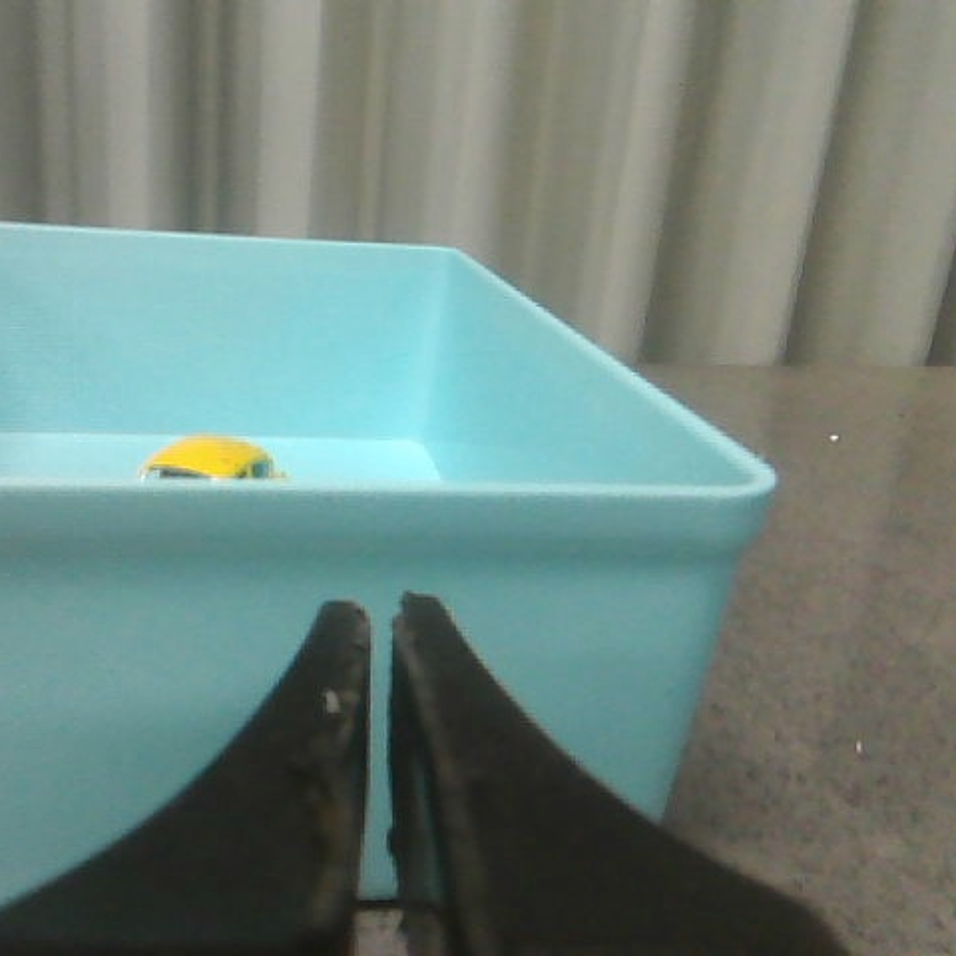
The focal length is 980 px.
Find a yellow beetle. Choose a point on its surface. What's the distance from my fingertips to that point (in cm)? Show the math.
Where the fingertips would meet: at (374, 717), depth: about 11.6 cm
Yellow beetle: at (212, 465), depth: about 34.9 cm
Ahead = object depth - fingertip depth = 34.9 - 11.6 = 23.3 cm
Right of the fingertips: about -5.8 cm
Down from the fingertips: about -2.3 cm
Distance = sqrt(ahead^2 + right^2 + down^2) = sqrt(23.3^2 + (-5.8)^2 + (-2.3)^2) = 24.1 cm
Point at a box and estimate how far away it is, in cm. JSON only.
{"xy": [239, 680], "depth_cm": 19.3}
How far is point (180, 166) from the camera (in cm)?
62.5
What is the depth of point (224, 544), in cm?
18.1
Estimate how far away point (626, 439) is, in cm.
26.6
